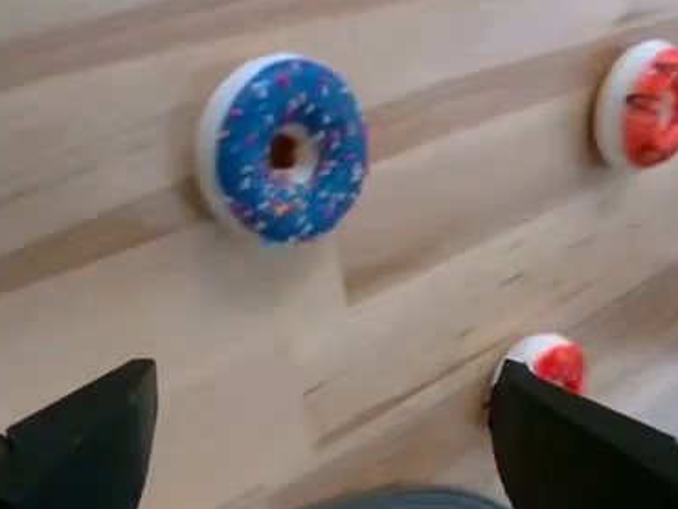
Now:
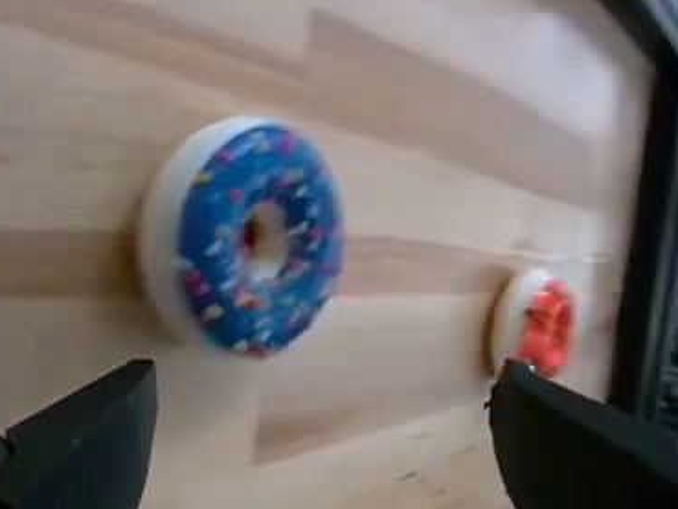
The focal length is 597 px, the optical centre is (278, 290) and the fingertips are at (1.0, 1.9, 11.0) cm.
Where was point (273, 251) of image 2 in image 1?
[306, 156]
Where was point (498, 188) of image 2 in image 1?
out of view
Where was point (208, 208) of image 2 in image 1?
[232, 157]
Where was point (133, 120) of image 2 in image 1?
[167, 97]
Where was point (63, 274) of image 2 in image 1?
[156, 221]
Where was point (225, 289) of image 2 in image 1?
[263, 208]
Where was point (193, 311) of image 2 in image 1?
[248, 227]
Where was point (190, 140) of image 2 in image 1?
[213, 98]
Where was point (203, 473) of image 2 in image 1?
[304, 320]
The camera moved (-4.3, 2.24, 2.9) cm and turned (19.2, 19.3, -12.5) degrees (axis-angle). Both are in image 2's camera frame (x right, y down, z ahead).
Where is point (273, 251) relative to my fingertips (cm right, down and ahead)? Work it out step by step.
In image 1: (306, 156)
Lens distortion: small
Corrected for the turn = (306, 156) rotated by (-19.2, -19.3, 12.5) degrees = (108, 344)
Parallax in x = 108 - 273 = -165 px
Pixels from centre = 108 - 278 = -170 px
Depth = (focal length * move right - pixels from centre * move ahead) / parallax = (597 * (-4.3) - (-170) * 2.9) / (-165) = (-2567.1 - (-493)) / (-165) = -2074.1 / (-165) = 12.6 cm
Right of the camera = (x - centre x) * depth / focal length = (273 - 278) * 12.6 / 597 = -0.1 cm
Down from the camera = (y - centre y) * depth / focal length = (251 - 290) * 12.6 / 597 = -0.8 cm
From the fingertips = (right, down, depth) - fingertips = (-0.1, -0.8, 12.6) - (1.0, 1.9, 11.0) = (-1.1, -2.7, 1.6) cm
Between the fingers? no
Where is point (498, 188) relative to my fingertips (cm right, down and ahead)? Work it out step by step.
In image 1: out of view, so can't triangulate
Estimated depth ≈ 22.9 cm
Right of the camera = (x - centre x) * depth / focal length = (498 - 278) * 22.9 / 597 = 8.4 cm
Down from the camera = (y - centre y) * depth / focal length = (188 - 290) * 22.9 / 597 = -3.9 cm
From the fingertips = (right, down, depth) - fingertips = (8.4, -3.9, 22.9) - (1.0, 1.9, 11.0) = (7.4, -5.8, 11.9) cm
Between the fingers? no
